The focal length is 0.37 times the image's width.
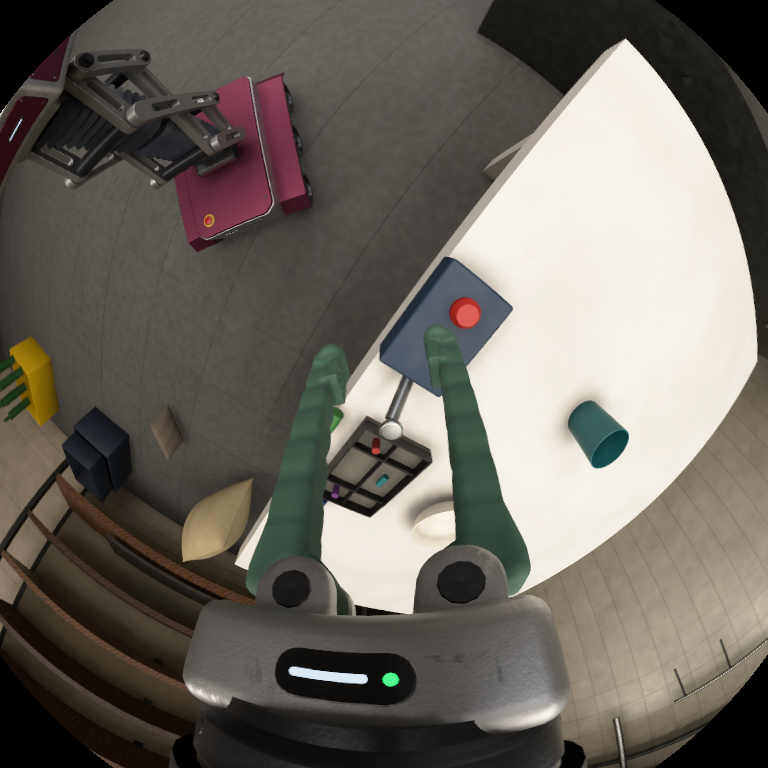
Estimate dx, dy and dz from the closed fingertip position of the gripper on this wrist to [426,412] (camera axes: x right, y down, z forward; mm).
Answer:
(61, 60, 235)

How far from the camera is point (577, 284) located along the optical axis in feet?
1.013

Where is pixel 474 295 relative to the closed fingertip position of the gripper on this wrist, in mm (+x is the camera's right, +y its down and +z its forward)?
(94, -75, 105)

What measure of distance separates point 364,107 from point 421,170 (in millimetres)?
379

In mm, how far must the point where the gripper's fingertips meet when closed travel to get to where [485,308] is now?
167

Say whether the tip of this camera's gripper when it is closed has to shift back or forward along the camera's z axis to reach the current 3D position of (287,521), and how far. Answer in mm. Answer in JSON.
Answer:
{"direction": "back", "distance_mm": 106}

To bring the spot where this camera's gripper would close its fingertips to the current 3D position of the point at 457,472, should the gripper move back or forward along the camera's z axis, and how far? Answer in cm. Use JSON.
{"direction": "back", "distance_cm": 10.0}

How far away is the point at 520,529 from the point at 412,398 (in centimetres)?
48.1

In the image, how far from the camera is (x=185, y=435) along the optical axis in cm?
155.7

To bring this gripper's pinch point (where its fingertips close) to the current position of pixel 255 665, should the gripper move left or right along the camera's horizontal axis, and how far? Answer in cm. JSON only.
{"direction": "left", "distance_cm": 1.9}

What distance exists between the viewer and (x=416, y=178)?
0.911m

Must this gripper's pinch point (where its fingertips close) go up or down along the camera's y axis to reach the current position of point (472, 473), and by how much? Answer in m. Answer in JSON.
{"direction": "down", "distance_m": 0.042}

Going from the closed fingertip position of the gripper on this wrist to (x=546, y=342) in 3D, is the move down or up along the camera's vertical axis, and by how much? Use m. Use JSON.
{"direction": "up", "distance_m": 0.040}

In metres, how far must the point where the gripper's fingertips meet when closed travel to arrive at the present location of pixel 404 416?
0.249

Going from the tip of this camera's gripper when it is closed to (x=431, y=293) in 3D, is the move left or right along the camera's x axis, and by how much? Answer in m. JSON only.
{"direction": "right", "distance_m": 0.048}

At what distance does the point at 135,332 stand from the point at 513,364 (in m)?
1.878

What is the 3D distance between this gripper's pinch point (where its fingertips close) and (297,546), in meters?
0.129

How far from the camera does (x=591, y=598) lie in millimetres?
1626

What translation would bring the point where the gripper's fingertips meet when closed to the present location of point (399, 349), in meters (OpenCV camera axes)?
(0.016, -0.020, 0.136)

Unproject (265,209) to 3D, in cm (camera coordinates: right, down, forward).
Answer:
(-38.7, -57.0, 74.7)
